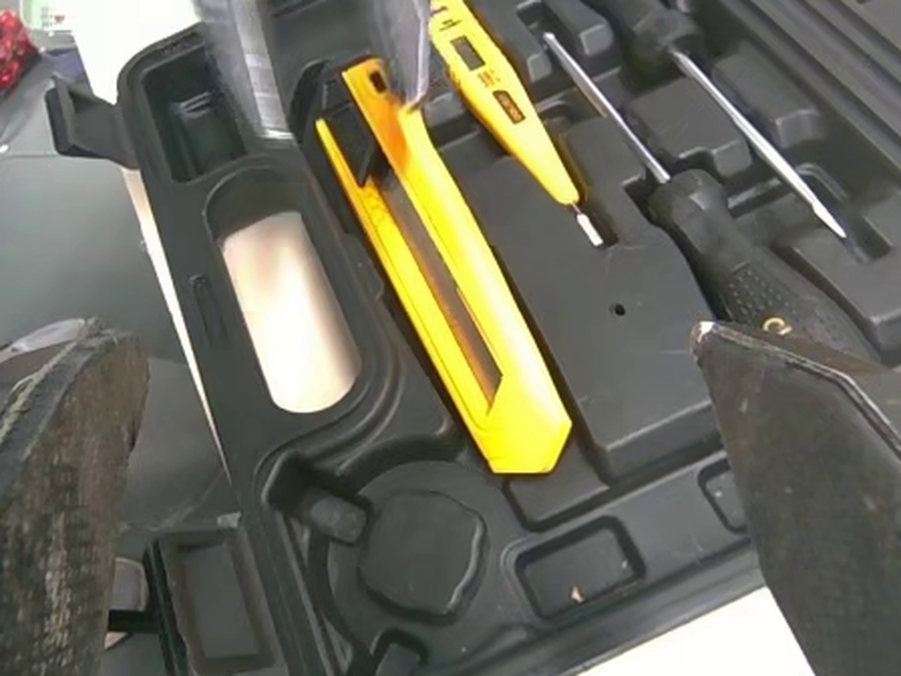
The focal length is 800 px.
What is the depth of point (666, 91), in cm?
22.5
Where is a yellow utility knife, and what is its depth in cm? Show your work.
Pixel: (421, 230)
Edges: (398, 295), (489, 248)
Size in the image = √((489 − 398)² + (295 − 248)²) = 102 px
Real size ≈ 2.7 cm
Depth = focal length × real size / size in the image = 800 × 2.7 / 102 = 21.2 cm
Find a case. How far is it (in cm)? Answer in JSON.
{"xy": [439, 586], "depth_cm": 17.6}
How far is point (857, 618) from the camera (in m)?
0.069
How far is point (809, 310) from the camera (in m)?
0.179
